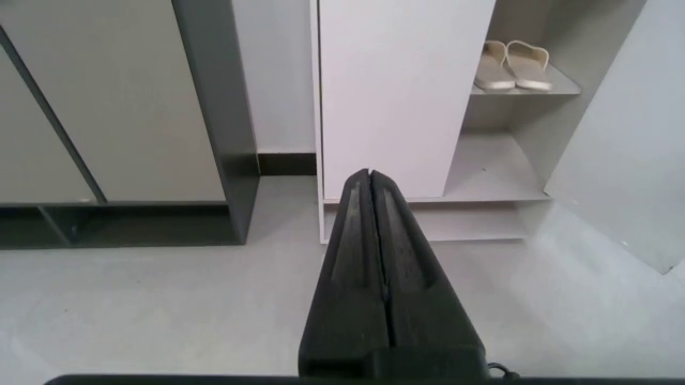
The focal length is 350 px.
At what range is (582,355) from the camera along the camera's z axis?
0.71 m

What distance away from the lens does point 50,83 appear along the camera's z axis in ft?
1.96

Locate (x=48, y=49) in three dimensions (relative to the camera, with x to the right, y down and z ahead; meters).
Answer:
(-0.462, -0.237, 0.560)

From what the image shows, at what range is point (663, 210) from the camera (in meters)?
0.62

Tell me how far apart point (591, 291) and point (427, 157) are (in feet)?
1.68

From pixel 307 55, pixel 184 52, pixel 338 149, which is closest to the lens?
pixel 184 52

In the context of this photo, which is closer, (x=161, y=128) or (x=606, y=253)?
(x=161, y=128)

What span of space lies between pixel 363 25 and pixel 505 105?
1.946 ft

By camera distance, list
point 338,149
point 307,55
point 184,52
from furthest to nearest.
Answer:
point 307,55 > point 338,149 > point 184,52

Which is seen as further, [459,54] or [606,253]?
[606,253]

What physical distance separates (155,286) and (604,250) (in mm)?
1107

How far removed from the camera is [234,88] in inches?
31.90

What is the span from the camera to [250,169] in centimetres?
96.6

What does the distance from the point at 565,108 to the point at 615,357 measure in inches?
20.76

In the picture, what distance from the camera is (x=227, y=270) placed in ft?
2.78

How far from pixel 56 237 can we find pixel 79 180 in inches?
9.66

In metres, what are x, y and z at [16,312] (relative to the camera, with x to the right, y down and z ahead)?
(-0.702, 0.249, 0.768)

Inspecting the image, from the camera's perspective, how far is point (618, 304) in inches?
31.03

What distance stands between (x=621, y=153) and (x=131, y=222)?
3.536 feet

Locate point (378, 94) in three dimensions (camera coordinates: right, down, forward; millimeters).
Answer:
(70, -186, 631)

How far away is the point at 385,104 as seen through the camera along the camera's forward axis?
0.65 meters

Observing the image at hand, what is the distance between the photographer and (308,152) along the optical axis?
1.07 m
